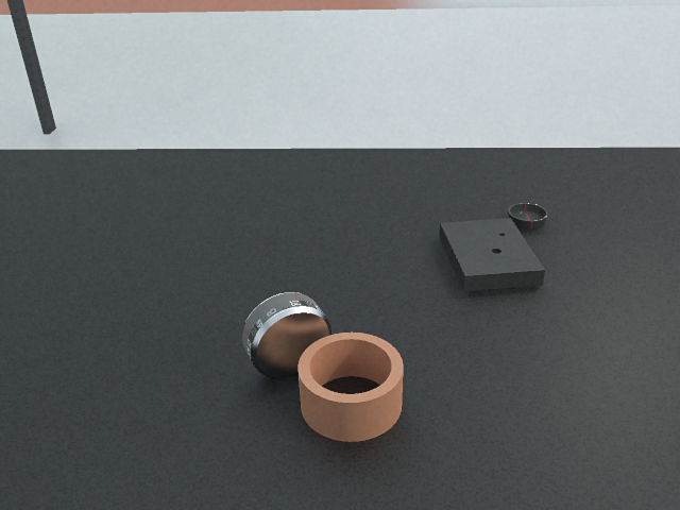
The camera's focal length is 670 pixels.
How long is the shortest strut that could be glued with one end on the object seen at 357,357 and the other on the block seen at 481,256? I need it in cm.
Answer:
18.0
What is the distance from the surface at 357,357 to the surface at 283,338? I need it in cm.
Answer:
7.8
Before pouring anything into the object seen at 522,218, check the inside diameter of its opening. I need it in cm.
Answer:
4.9
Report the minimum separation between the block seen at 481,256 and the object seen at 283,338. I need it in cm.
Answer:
19.6
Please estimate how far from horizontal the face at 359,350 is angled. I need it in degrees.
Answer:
90
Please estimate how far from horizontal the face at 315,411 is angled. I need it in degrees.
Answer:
90
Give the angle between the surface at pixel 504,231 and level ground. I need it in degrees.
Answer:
1
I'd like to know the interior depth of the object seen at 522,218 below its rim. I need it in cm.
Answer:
1.0
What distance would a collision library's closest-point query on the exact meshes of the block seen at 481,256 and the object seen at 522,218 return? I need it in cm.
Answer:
1.8
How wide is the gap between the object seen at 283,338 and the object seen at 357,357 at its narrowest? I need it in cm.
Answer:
0.8
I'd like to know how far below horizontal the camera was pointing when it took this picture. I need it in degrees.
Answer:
32
